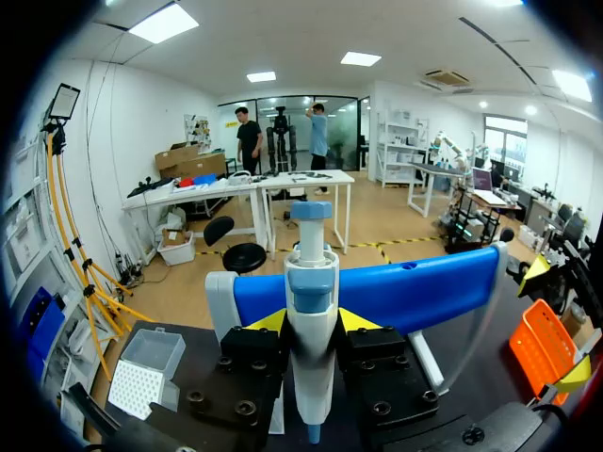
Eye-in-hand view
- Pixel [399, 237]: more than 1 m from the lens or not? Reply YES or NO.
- YES
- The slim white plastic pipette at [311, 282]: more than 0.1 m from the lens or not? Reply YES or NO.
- NO
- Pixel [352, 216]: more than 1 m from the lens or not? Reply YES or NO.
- YES
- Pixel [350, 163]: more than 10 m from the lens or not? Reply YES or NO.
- NO
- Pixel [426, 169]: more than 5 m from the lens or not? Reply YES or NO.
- NO
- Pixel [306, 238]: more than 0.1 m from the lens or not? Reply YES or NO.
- NO
